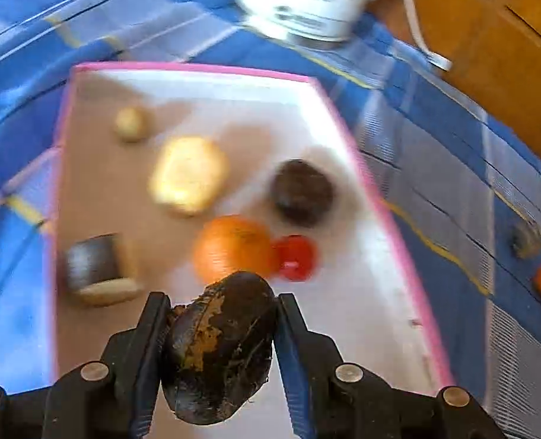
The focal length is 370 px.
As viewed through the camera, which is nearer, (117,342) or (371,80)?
(117,342)

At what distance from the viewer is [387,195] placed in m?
0.27

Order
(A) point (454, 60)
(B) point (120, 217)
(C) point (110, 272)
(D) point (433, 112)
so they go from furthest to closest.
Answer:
(A) point (454, 60) > (D) point (433, 112) > (B) point (120, 217) > (C) point (110, 272)

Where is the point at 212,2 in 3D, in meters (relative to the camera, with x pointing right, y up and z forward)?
(-0.063, 0.267, 0.386)

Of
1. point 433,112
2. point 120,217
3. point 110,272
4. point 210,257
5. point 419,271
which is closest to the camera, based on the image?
point 110,272

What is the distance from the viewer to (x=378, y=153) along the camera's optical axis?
0.30 metres

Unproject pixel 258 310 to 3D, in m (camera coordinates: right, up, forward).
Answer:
(-0.003, -0.026, 0.102)

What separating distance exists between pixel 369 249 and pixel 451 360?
9.6cm

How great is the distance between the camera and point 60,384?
0.07 metres

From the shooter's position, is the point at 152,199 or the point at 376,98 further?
the point at 376,98

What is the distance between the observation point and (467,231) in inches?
11.76

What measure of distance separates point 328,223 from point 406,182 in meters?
0.10

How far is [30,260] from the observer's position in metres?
0.17

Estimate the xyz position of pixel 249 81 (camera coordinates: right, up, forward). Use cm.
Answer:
(-1.4, 10.6, 26.7)

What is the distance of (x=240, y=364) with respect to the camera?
0.312 feet

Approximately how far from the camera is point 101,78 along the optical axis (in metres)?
0.23

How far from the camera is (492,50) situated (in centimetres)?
45.5

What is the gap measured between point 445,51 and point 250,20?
1.082ft

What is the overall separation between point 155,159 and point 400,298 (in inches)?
6.82

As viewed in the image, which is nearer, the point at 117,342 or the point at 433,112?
the point at 117,342

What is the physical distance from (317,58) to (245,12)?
11.3cm

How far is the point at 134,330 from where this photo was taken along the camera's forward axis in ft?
0.30

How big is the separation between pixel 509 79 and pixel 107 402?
647 mm
